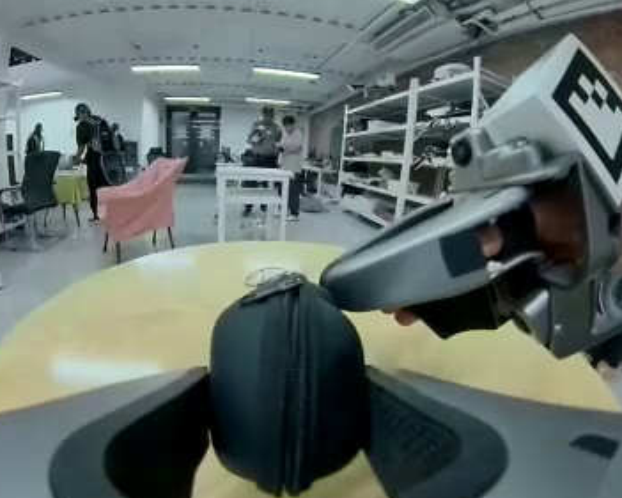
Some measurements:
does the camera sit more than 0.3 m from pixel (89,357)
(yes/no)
No.
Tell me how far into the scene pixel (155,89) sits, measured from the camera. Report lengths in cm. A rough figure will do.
482
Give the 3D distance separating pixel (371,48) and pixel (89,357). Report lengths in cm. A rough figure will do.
447
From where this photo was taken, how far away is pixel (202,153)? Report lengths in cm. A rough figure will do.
552
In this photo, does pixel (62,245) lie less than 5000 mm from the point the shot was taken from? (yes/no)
Yes.
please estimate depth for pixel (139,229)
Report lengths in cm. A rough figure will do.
184
